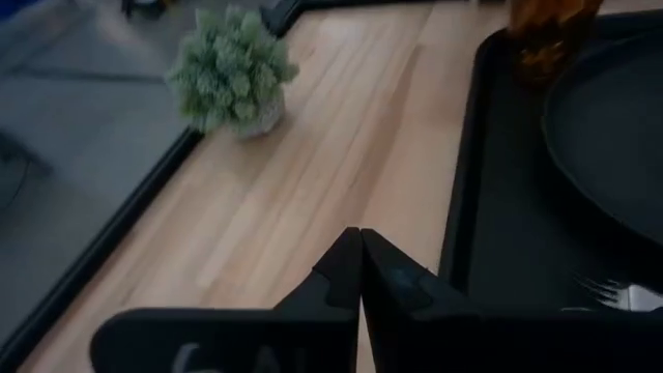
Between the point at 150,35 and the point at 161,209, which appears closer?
the point at 161,209

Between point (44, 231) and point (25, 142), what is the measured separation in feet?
3.596

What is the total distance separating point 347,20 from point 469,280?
0.481 meters

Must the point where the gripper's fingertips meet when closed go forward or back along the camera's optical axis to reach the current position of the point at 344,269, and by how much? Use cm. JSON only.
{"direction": "back", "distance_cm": 3.4}

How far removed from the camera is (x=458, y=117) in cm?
37.3

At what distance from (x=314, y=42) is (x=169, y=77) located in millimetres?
276

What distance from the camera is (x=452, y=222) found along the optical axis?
0.961ft

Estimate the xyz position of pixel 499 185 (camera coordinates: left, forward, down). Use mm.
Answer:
(-152, 307, -3)

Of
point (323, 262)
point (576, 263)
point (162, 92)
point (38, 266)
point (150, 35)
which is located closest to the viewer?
point (323, 262)

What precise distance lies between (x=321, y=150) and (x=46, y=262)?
73.92 inches

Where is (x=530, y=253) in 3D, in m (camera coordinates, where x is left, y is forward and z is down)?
(-0.157, 0.266, 0.051)

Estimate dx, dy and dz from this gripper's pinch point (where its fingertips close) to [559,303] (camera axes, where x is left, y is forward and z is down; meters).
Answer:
(-0.154, 0.131, 0.063)

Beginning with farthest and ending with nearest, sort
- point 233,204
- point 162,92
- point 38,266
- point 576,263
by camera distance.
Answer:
point 162,92
point 38,266
point 233,204
point 576,263

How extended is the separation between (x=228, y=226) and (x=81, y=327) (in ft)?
0.583

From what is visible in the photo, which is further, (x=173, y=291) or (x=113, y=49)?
(x=113, y=49)

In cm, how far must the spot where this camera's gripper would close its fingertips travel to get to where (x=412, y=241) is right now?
20.2

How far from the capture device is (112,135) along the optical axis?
7.048 feet

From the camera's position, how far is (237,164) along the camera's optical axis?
16.79 inches

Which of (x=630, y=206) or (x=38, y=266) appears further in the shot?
(x=38, y=266)

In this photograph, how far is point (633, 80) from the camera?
0.336 m

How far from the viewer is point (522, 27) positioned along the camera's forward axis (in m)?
0.333

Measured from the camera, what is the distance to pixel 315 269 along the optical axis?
0.246 ft

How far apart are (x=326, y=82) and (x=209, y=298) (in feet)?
1.058

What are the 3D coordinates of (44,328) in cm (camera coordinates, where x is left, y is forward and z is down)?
(30.3, 34.7, 14.6)

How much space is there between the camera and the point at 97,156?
2.040m

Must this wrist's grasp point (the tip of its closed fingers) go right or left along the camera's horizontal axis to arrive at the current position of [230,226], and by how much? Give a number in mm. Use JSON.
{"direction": "left", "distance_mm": 124}

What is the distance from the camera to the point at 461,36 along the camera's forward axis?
45.9cm
